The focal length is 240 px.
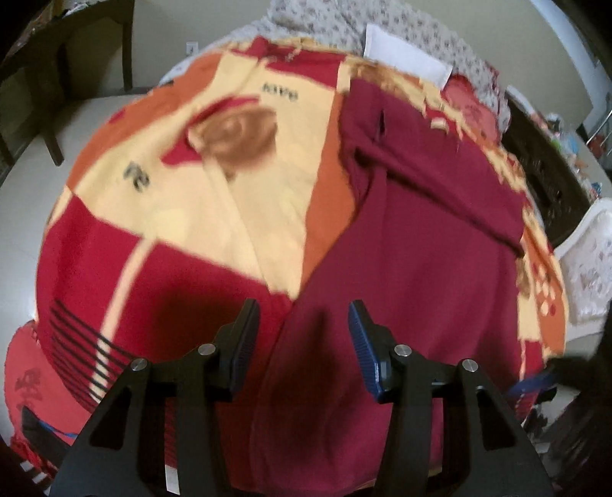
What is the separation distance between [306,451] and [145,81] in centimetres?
192.7

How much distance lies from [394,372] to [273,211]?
0.515 feet

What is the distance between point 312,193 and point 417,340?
17.1 cm

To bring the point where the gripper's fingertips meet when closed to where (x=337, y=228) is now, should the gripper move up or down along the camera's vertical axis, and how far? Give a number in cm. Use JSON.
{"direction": "up", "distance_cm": 5.4}

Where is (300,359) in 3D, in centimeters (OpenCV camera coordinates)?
(-0.2, 7.6, 15.3)

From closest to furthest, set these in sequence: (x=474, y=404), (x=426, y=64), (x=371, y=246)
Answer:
(x=474, y=404), (x=371, y=246), (x=426, y=64)

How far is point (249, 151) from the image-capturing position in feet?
0.682

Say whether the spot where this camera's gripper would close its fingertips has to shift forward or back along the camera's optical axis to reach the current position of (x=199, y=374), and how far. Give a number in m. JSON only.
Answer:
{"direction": "back", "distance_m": 0.069}

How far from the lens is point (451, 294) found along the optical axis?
0.222 meters

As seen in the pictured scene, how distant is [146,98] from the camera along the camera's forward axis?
0.223 meters

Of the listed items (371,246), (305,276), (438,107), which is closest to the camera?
(305,276)

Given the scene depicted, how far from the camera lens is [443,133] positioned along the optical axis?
0.331 metres

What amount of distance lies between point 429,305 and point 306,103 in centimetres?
29.6

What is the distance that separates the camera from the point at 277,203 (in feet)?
0.656

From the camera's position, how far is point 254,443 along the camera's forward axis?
4.60 inches

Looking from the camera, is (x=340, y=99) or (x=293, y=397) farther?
(x=340, y=99)

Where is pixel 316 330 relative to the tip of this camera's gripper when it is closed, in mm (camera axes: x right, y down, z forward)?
(10, 23, 33)

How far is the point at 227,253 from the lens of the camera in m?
0.163

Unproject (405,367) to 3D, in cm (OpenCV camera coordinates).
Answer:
(3.4, 3.9, 6.7)

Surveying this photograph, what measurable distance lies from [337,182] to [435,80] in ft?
3.061

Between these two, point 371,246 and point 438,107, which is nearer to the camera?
point 371,246

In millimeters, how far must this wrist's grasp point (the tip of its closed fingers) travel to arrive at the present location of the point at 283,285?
49

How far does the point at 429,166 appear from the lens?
0.911 ft

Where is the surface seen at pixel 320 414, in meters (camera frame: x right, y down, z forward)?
(0.012, 0.117, 0.138)

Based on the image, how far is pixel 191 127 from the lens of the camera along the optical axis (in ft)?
0.678

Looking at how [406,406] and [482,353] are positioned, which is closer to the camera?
[406,406]

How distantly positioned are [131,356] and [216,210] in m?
0.121
